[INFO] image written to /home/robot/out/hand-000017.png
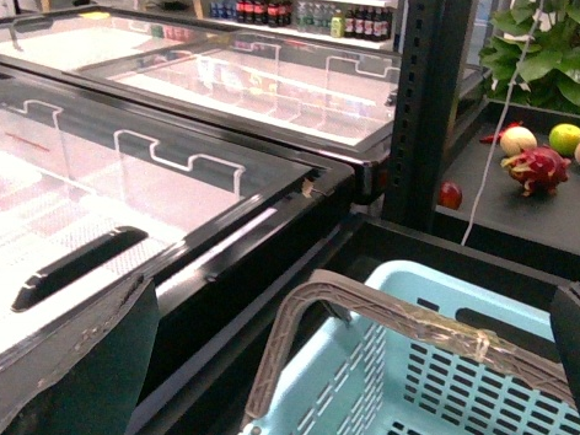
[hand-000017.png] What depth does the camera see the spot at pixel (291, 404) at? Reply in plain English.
Maybe 15.2 in.
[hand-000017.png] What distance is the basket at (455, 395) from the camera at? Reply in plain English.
I'd say 21.7 in.
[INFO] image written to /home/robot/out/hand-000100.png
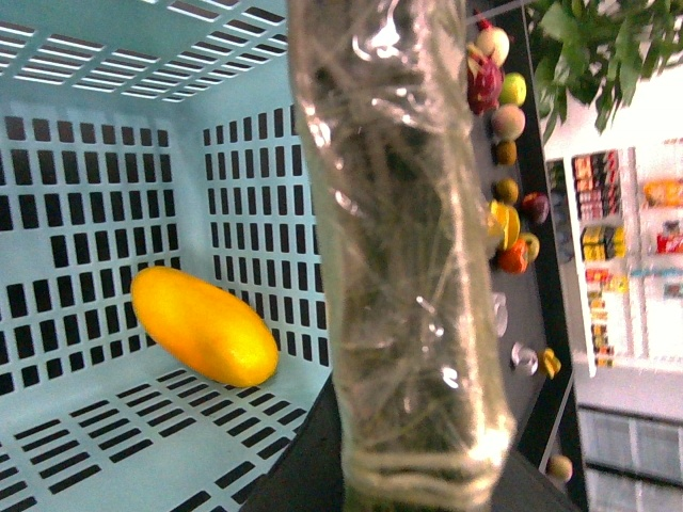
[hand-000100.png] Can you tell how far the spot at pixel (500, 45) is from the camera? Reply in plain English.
Close to 36.9 in.
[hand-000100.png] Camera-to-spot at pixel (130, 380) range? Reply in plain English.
Approximately 12.8 in.
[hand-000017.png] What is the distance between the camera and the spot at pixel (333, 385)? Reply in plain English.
The depth is 17.7 in.
